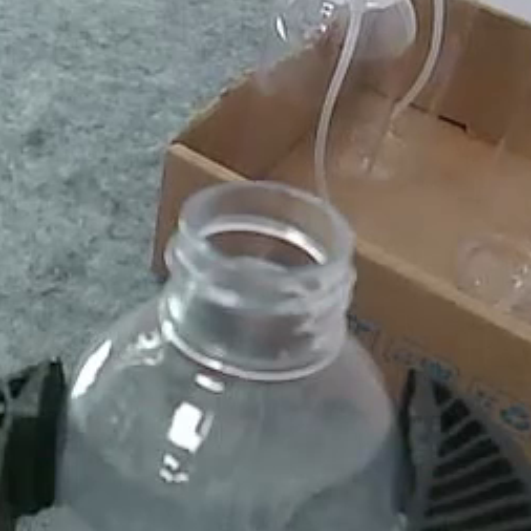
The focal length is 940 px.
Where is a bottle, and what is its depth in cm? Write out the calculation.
Location: (227, 469)
Opposite edges: (63, 436), (396, 455)
Apparent size = sqrt((396 - 63)^2 + (455 - 436)^2) = 334 px
Real size ≈ 4.2 cm
Depth = focal length * real size / apparent size = 940 * 4.2 / 334 = 11.8 cm
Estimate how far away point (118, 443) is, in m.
0.11
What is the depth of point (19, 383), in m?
0.12
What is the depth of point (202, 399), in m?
0.11
